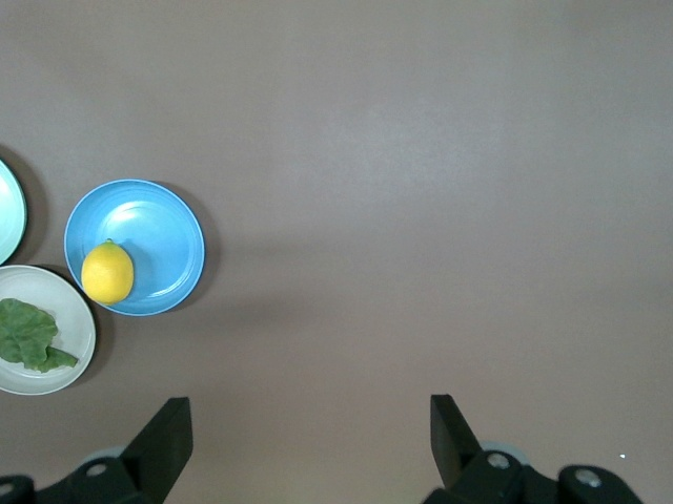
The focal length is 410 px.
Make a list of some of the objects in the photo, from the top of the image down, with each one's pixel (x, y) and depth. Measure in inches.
- light turquoise plate: [13, 205], 23.0 in
- blue plate: [163, 239], 23.7 in
- yellow lemon: [107, 270], 21.6 in
- white plate: [43, 289], 23.6 in
- green leafy lettuce: [27, 332], 23.7 in

